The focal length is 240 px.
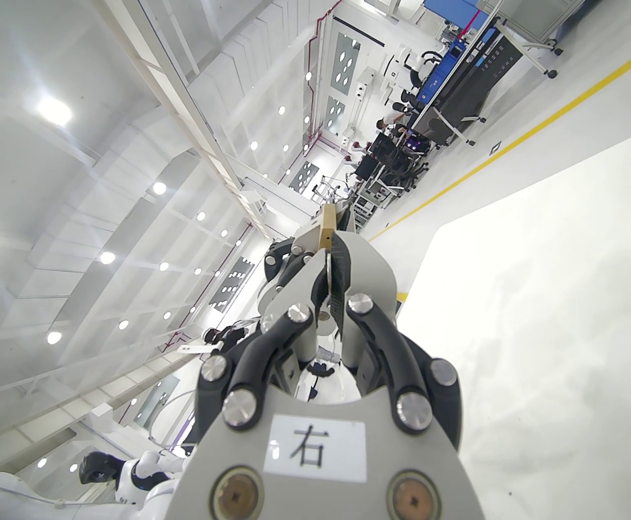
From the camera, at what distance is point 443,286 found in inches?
18.18

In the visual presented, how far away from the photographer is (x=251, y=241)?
7.165 metres

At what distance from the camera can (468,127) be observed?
10.594 feet

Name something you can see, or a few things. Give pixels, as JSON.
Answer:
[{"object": "thin silver key", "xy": [328, 269]}]

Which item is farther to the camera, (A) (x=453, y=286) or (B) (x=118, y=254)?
(B) (x=118, y=254)

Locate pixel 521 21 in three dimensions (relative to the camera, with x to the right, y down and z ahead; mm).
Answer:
(1936, -2095, 1980)

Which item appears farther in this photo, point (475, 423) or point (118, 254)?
point (118, 254)

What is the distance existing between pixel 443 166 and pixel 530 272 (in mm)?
3580

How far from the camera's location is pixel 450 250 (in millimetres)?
504

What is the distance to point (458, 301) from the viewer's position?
39.7 cm

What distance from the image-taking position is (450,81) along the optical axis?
249.9 centimetres

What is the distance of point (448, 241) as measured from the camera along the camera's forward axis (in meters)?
0.531

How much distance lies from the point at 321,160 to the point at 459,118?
4636mm

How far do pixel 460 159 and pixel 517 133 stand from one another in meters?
1.010

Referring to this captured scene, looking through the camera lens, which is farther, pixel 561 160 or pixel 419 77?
pixel 419 77

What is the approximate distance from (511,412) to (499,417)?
0.053 feet

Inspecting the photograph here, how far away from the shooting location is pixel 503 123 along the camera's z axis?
222.2 cm

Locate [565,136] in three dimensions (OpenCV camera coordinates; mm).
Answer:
(1509, -643, 1314)
